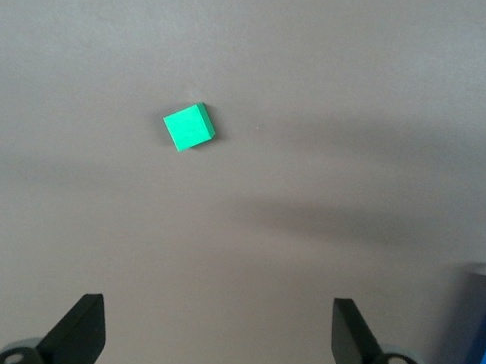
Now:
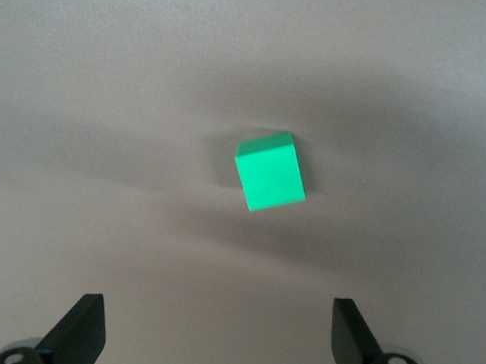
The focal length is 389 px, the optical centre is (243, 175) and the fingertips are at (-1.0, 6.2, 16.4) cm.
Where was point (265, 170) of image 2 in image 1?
[182, 123]
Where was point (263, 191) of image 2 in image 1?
[184, 136]
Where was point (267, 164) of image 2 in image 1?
[183, 119]
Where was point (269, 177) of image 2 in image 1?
[186, 127]
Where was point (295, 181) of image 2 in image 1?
[202, 127]
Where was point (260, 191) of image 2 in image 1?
[182, 137]
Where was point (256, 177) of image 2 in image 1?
[178, 128]
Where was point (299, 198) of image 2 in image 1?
[207, 138]
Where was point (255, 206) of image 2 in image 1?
[181, 147]
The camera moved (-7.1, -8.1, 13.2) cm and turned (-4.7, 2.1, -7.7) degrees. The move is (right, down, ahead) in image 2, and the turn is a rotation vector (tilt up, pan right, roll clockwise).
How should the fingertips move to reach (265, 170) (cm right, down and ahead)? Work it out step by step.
Match in image 1: (182, 123)
Lens distortion: small
With the camera's turn undone = (182, 123) rotated by (4.7, -2.1, 7.7) degrees = (176, 81)
Disparity in x = 176 - 265 = -89 px
Pixels from centre = 176 - 243 = -67 px
Depth = (focal length · move right - pixels from centre · move ahead) / disparity = (389 · (-7.1) - (-67) · 13.2) / (-89) = (-2761.9 - (-884.4)) / (-89) = -1877.5 / (-89) = 21.1 cm
Right of the camera = (x - centre x) · depth / focal length = (265 - 243) · 21.1 / 389 = 1.2 cm
Down from the camera = (y - centre y) · depth / focal length = (170 - 175) · 21.1 / 389 = -0.3 cm
Offset = (right, down, depth) - fingertips = (1.2, -0.3, 21.1) - (-1.0, 6.2, 16.4) = (2.2, -6.5, 4.7) cm
Between the fingers? no
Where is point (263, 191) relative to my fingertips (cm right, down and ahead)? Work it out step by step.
Match in image 1: (184, 136)
Lens distortion: small
With the camera's turn undone = (184, 136) rotated by (4.7, -2.1, 7.7) degrees = (177, 94)
Disparity in y = 94 - 191 = -97 px
Pixels from centre = 94 - 175 = -81 px
Depth = (focal length · move down - pixels from centre · move ahead) / disparity = (389 · (-8.1) - (-81) · 13.2) / (-97) = (-3150.9 - (-1069.2)) / (-97) = -2081.7 / (-97) = 21.5 cm
Right of the camera = (x - centre x) · depth / focal length = (263 - 243) · 21.5 / 389 = 1.1 cm
Down from the camera = (y - centre y) · depth / focal length = (191 - 175) · 21.5 / 389 = 0.9 cm
Offset = (right, down, depth) - fingertips = (1.1, 0.9, 21.5) - (-1.0, 6.2, 16.4) = (2.1, -5.3, 5.1) cm
Between the fingers? no
